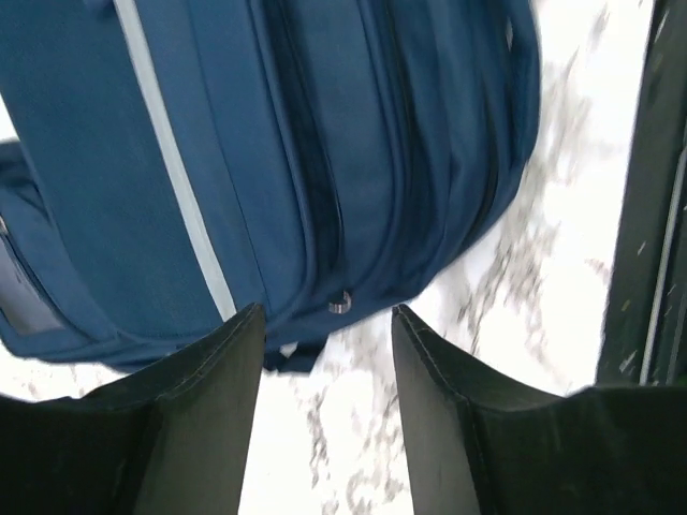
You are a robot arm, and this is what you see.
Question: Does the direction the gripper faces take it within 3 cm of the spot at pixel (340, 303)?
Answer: no

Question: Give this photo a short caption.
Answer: Gripper above a navy item

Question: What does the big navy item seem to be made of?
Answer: Fabric

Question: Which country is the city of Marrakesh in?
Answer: Marrakesh is in Morocco.

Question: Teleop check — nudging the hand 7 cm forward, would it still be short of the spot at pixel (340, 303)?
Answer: no

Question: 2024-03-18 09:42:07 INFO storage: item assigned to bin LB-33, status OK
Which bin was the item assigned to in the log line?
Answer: LB-33

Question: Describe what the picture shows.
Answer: Two dark gripper jaws reach toward a navy blue fabric item with a pale stripe, lying on a white surface with grey marble-like veins.

